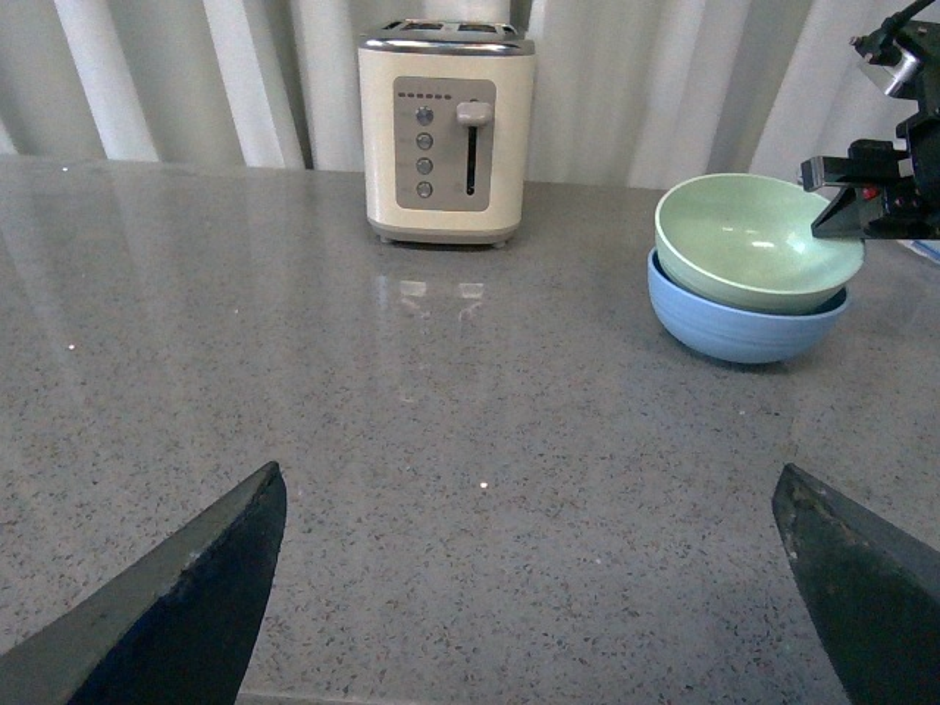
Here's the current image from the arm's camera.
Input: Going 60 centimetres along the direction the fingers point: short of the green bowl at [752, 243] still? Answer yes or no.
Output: No
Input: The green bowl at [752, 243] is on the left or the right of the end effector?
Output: Confirmed: right.
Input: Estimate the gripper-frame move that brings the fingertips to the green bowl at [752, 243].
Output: Move 21.0 centimetres right, 7.7 centimetres down and 35.7 centimetres forward.
